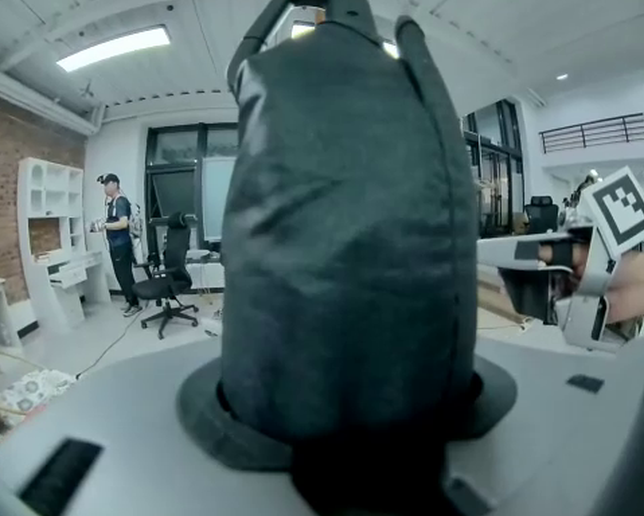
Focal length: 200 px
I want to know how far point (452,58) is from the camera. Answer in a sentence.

Seen from the camera, point (452,58) lies at a depth of 110 cm.

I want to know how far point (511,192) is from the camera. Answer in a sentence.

Seen from the camera, point (511,192) lies at a depth of 372 cm.

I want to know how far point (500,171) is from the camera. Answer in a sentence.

Seen from the camera, point (500,171) lies at a depth of 350 cm.

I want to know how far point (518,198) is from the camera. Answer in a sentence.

Seen from the camera, point (518,198) lies at a depth of 384 cm.

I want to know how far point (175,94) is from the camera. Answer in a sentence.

Seen from the camera, point (175,94) lies at a depth of 172 cm.

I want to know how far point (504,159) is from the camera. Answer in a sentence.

Seen from the camera, point (504,159) lies at a depth of 347 cm.

